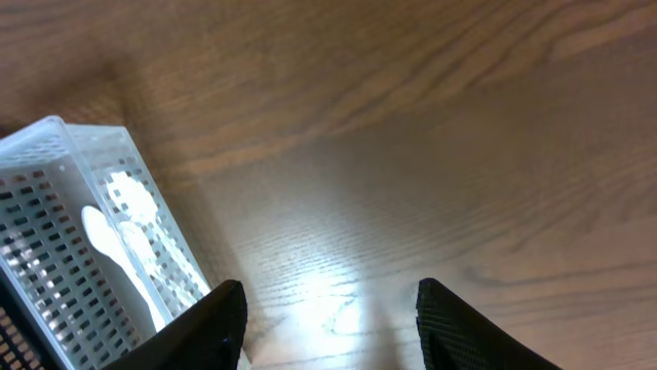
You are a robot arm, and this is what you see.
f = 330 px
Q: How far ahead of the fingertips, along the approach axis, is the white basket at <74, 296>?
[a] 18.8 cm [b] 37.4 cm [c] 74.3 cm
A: [a] 18.8 cm
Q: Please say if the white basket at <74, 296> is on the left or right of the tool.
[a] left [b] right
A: [a] left
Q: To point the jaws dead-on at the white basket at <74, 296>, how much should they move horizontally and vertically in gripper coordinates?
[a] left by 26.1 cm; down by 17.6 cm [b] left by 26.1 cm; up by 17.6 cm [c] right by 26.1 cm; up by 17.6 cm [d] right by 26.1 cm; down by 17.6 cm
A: [a] left by 26.1 cm; down by 17.6 cm
